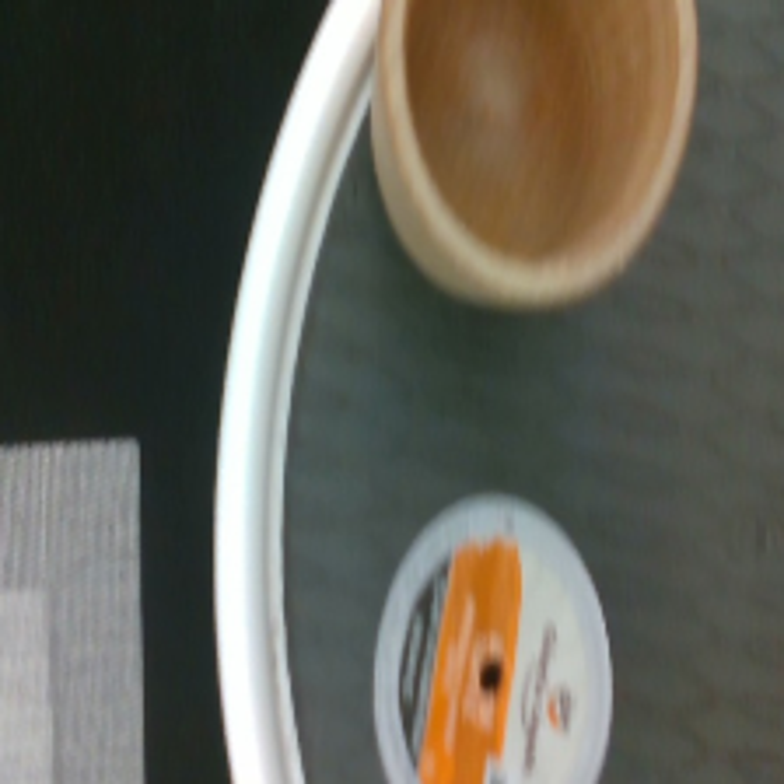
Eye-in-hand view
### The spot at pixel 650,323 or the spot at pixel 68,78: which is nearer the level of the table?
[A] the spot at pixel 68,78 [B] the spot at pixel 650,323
[A] the spot at pixel 68,78

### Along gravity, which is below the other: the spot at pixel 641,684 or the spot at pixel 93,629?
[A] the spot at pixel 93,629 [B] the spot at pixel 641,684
[A] the spot at pixel 93,629

